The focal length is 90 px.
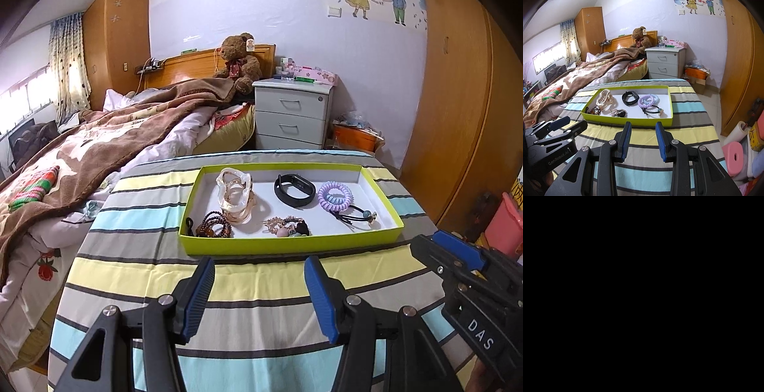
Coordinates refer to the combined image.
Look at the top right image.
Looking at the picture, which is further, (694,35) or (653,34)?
(653,34)

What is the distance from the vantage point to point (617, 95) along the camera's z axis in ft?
1.165

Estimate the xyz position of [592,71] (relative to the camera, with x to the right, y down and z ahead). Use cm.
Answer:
(-58.6, -34.4, 93.1)

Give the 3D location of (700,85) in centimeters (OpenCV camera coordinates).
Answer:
(75.3, -19.9, 102.6)

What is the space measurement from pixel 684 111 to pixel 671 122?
72 millimetres

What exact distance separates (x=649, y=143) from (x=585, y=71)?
1294mm

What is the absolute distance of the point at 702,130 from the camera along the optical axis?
0.629 feet

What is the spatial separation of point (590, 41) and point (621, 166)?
2378 millimetres

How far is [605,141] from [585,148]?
15.5 centimetres

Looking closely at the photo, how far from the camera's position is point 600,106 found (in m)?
0.270

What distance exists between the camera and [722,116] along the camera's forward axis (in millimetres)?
712

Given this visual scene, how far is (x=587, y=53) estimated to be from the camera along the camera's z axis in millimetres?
1667

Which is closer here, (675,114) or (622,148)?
(622,148)

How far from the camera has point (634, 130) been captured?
8.86 inches

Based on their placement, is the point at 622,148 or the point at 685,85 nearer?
the point at 622,148

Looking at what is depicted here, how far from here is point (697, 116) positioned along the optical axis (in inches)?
9.04

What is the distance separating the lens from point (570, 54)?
175.1 centimetres
